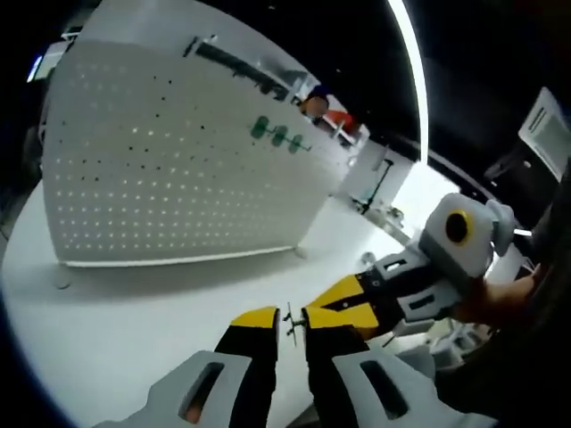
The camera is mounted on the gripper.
[request] Pick the nearer of the point at (x=283, y=356) and the point at (x=306, y=174).
[reply] The point at (x=283, y=356) is in front.
[request] Estimate the distance from the camera to the point at (x=391, y=134).
[reply] Maybe 164.4 inches.
[request] I need to know which of the point at (x=186, y=71) and the point at (x=361, y=148) is farther from the camera.
[reply] The point at (x=361, y=148) is the farther one.
[request] How far is the point at (x=157, y=100) from where the picture was taken?
[reply] The camera is 6.8 inches from the point at (x=157, y=100).
[request] What distance separates the point at (x=240, y=260) from the point at (x=157, y=100)?
[reply] Around 16.1 inches.
[request] Estimate the camera's range to the point at (x=240, y=260).
[reply] About 18.7 inches from the camera.
[request] How much distance lies between the point at (x=361, y=148) and the point at (x=391, y=134), point to point?
[reply] ~41.1 inches
